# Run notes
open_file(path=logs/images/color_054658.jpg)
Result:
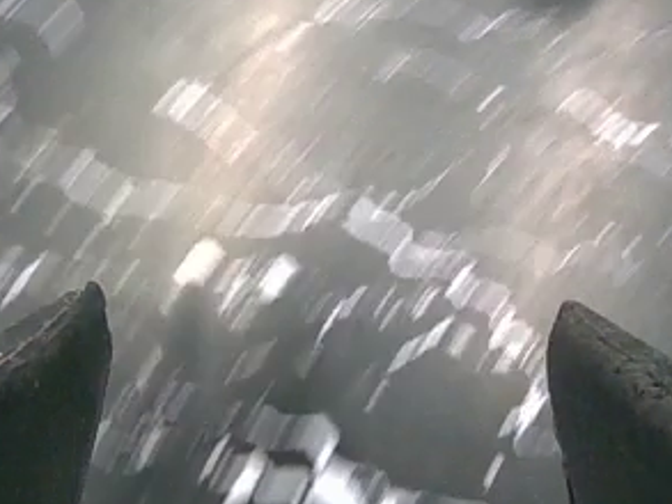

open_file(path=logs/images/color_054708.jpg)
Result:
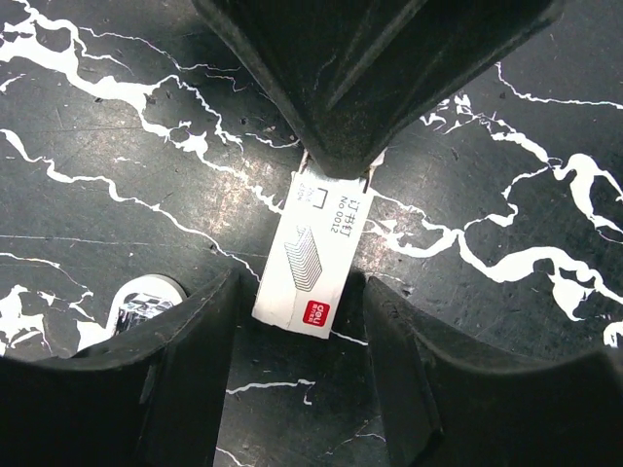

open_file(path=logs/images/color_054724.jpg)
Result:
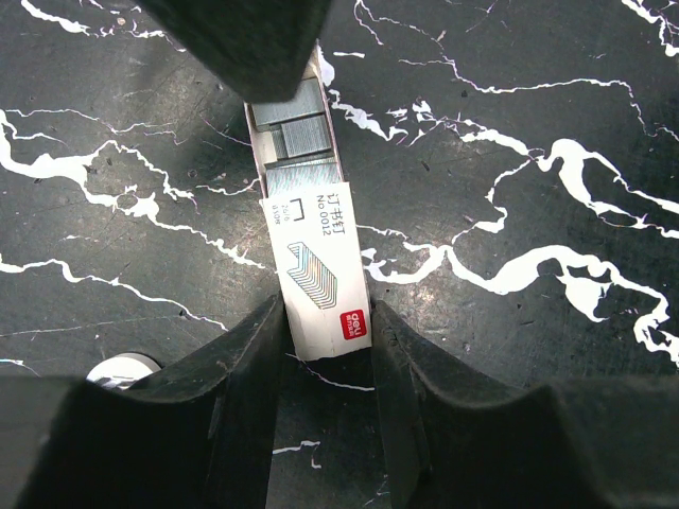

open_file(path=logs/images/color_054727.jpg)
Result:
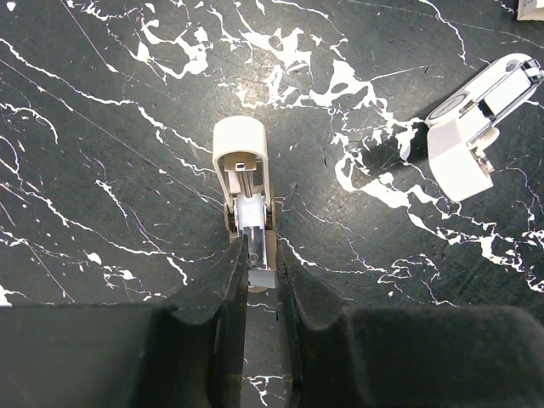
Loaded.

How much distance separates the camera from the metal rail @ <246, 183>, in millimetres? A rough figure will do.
137 mm.
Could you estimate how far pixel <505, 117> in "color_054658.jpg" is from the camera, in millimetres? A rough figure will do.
259 mm.
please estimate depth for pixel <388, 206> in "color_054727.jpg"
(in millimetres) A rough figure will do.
201 mm.
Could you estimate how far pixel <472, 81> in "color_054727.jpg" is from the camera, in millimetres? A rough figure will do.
185 mm.
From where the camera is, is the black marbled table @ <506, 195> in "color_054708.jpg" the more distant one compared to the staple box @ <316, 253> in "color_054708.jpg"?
Yes.
